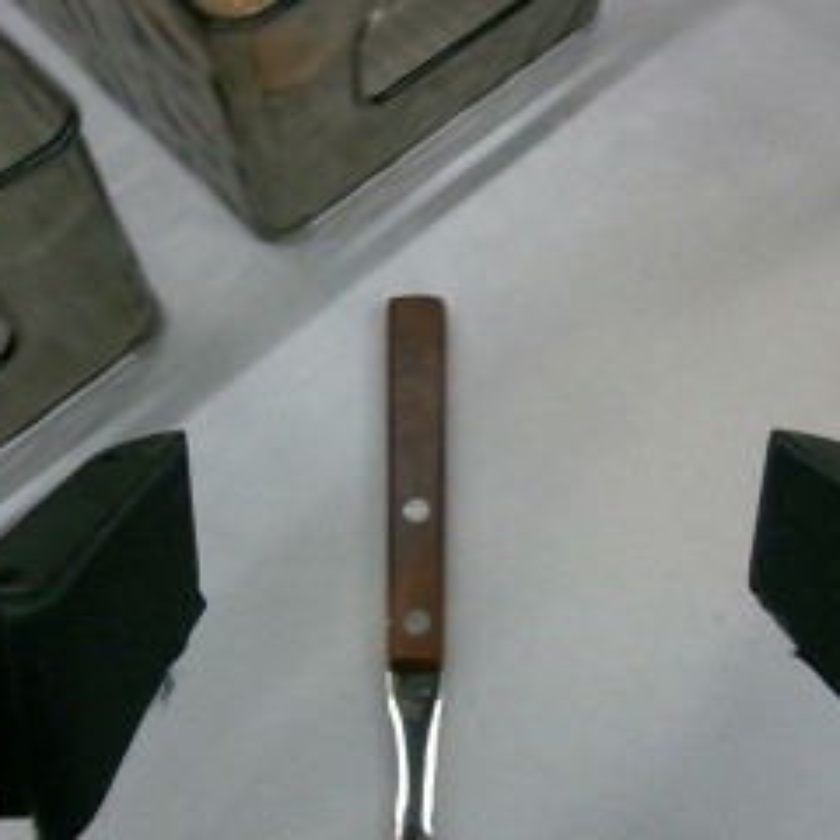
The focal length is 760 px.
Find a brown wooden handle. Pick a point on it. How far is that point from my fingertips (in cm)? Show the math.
Where the fingertips would meet: at (480, 471), depth ≈ 11.4 cm
Brown wooden handle: at (414, 439), depth ≈ 19.3 cm
Forward = object depth − fingertip depth = 19.3 − 11.4 = 7.9 cm
Right of the fingertips ≈ -1.0 cm
Down from the fingertips ≈ -0.3 cm
Straight-line distance = √(forward² + right² + down²) = √(7.9² + (-1.0)² + (-0.3)²) = 8.0 cm
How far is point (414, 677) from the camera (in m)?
0.176
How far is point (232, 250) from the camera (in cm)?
22.4
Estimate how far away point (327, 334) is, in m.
0.214
